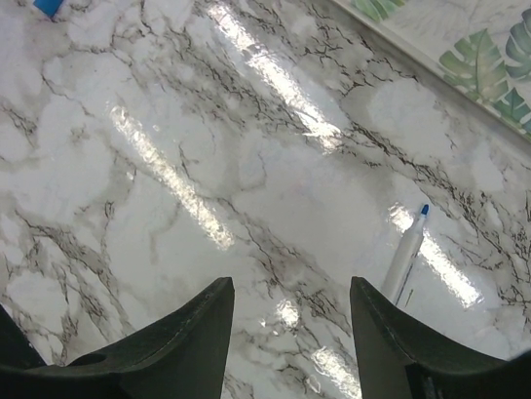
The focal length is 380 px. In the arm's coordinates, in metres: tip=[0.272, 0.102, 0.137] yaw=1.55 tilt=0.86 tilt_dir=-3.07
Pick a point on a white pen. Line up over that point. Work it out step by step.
White pen: at (402, 263)
Going straight down, the gripper lands at: (317, 260)
Offset right in the image ≈ 0.059 m
Offset up in the image ≈ -0.003 m
Image right, in the arm's axes = (cos(yaw), sin(yaw)) = (cos(1.55), sin(1.55)) = (0.021, 1.000)
Image up, in the arm's axes = (-sin(yaw), cos(yaw)) = (-1.000, 0.021)
Move = offset right × image right + offset up × image up = 0.059 × (0.021, 1.000) + (-0.003) × (-1.000, 0.021) = (0.004, 0.059) m
New position = tip + move = (0.272, 0.102) + (0.004, 0.059) = (0.276, 0.161) m
Distance to move = √(0.004² + 0.059²) = 0.059 m
Lined up before moving (within 0.02 m)? 0.059 ≥ 0.02, so no
